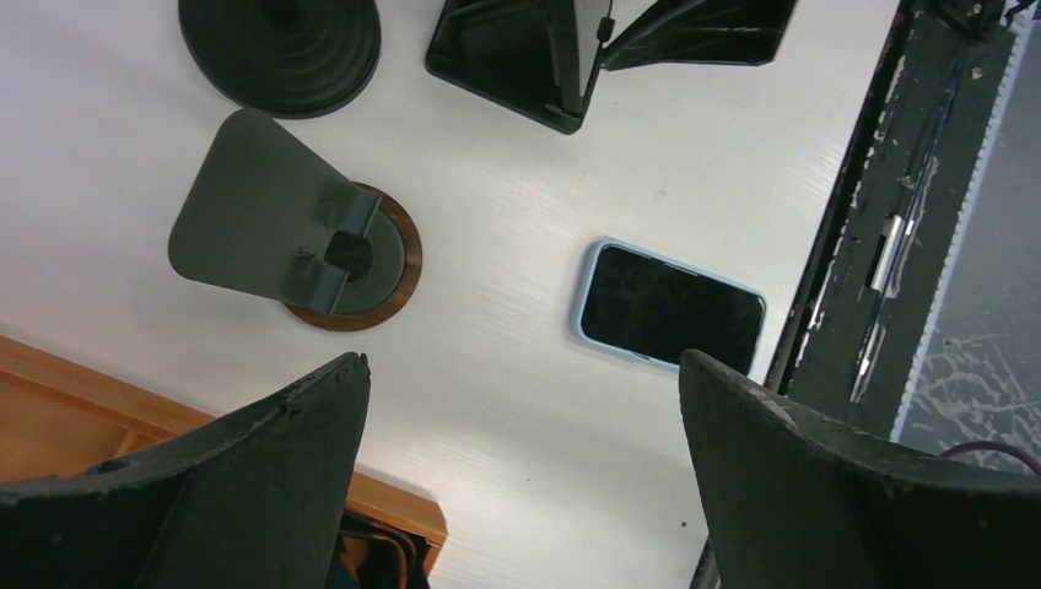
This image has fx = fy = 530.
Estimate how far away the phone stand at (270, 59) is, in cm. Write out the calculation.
Actual size ≈ 10.2 cm
Edges: (194, 59), (377, 59)
Size in the image = 377 - 194 = 183 px
Distance from the camera = focal length * actual size / size in the image = 530 * 10.2 / 183 = 29.5 cm
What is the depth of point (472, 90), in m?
0.35
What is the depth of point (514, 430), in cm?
36.4
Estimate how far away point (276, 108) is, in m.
0.31
